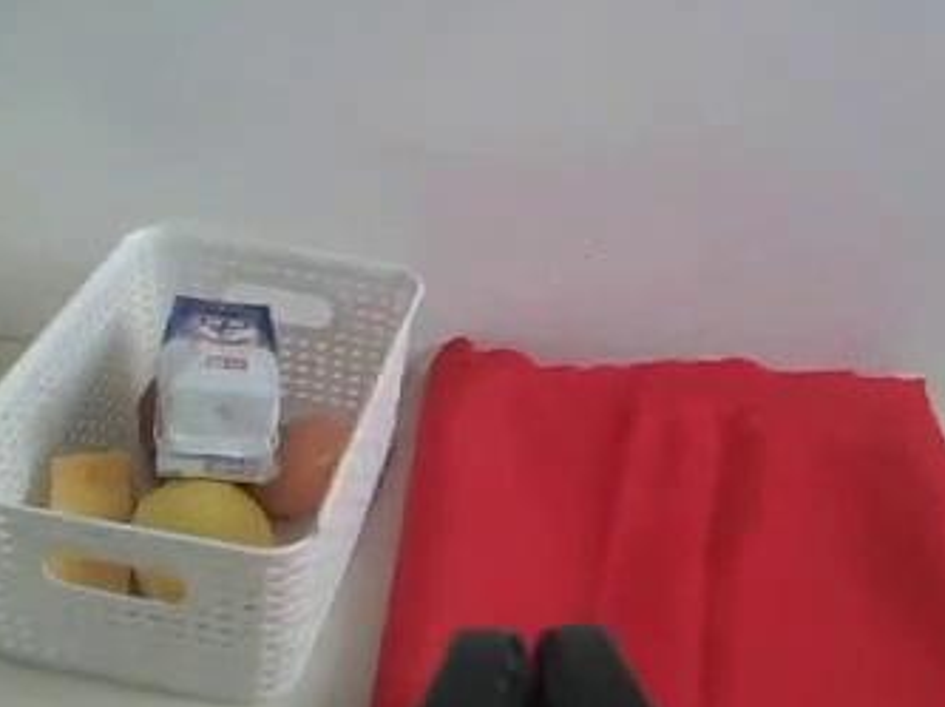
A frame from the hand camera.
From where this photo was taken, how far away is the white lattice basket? Approximately 498 mm.
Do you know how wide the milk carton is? Approximately 54 mm.
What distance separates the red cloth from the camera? Approximately 624 mm.
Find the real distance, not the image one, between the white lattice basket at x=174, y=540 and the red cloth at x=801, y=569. Approximately 281 mm.
